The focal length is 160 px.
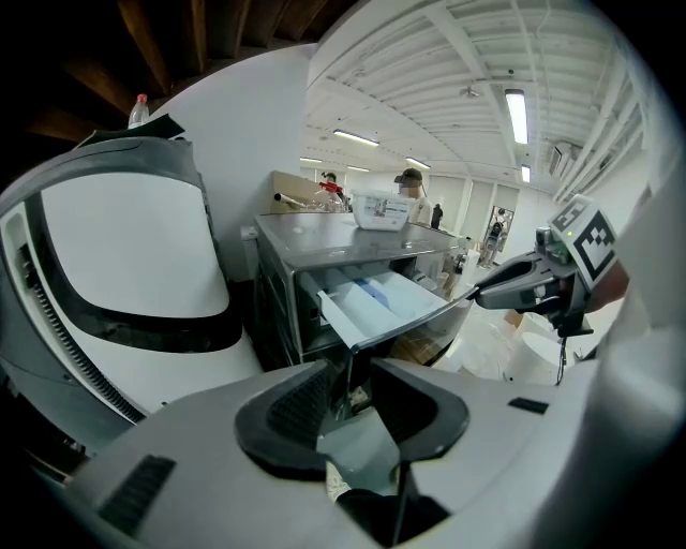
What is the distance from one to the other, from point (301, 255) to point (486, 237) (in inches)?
236.74

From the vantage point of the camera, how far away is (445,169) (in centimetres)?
437.7

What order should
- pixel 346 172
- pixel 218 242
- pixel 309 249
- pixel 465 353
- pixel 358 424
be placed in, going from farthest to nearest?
pixel 346 172 → pixel 465 353 → pixel 218 242 → pixel 358 424 → pixel 309 249

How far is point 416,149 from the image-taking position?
140.86 inches

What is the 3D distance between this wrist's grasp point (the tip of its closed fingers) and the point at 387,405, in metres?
0.043

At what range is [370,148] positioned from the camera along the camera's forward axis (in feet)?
12.861

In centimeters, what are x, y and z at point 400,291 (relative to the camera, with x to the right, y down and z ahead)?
(8.9, 2.4, 25.4)

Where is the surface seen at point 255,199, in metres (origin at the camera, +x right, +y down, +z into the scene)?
(-0.783, -0.669, 1.227)

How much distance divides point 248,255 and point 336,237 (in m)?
0.959

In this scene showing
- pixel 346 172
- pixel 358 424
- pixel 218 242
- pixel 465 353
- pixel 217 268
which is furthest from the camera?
pixel 346 172

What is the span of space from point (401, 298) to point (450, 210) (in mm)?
6212

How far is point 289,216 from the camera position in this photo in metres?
0.533

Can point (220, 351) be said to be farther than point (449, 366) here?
No

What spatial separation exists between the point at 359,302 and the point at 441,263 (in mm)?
231

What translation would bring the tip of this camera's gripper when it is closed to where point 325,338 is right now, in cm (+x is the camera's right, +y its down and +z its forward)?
(-4.0, 4.5, 13.6)

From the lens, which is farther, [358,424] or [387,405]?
[358,424]

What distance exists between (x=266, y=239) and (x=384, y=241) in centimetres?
22.8

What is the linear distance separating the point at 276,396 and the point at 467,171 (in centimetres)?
645.5

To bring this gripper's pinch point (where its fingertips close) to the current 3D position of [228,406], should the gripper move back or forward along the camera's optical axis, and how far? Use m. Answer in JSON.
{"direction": "back", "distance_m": 0.063}

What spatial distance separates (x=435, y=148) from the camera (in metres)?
3.201

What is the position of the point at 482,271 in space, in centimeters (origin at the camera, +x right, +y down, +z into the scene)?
(341.3, -12.0, 331.4)

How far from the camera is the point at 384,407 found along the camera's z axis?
0.088m

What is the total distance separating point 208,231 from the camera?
0.326m

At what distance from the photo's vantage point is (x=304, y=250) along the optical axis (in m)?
0.227

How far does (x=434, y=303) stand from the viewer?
0.686 feet

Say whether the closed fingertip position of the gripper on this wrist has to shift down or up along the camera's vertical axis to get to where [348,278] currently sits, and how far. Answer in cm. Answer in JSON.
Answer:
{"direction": "up", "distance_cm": 5.1}

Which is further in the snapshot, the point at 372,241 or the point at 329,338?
the point at 372,241
